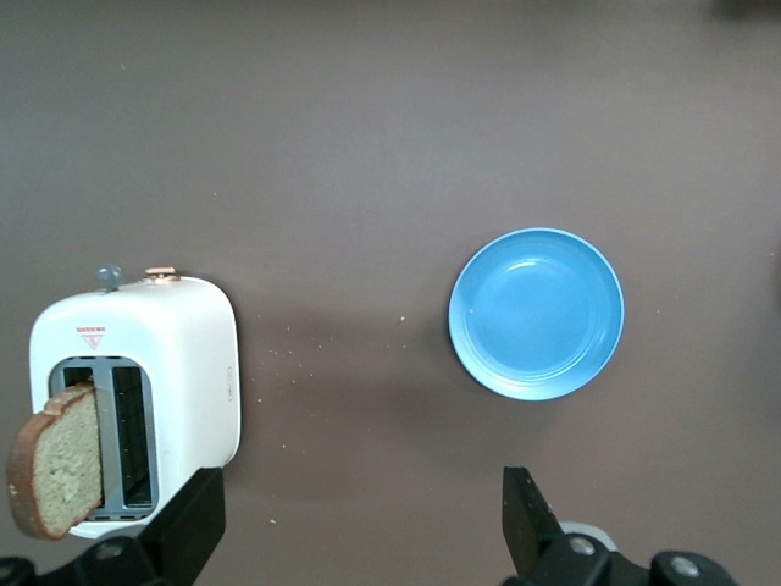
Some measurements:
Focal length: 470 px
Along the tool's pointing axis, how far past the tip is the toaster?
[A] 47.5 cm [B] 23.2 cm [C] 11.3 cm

B

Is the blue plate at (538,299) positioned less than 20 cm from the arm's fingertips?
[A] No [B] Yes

A

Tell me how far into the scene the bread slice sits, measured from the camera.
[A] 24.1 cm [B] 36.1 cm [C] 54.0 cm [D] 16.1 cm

B

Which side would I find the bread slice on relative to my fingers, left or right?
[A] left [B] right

A

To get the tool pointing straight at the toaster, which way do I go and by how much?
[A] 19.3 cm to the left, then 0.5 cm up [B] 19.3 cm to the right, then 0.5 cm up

A

